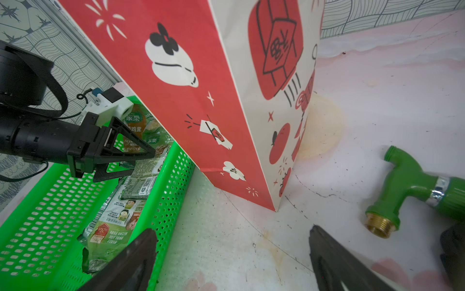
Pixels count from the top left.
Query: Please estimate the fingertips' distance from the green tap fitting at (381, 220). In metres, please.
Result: The green tap fitting at (381, 220) is 0.171 metres away.
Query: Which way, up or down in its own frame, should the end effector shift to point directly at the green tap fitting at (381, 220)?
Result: In the gripper's own frame, the vertical direction toward the green tap fitting at (381, 220) is down.
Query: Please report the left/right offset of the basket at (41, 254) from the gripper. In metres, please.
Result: Best guess: 0.301 metres left.
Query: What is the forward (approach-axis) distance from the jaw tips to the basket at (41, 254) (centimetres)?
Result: Approx. 9.2 centimetres.
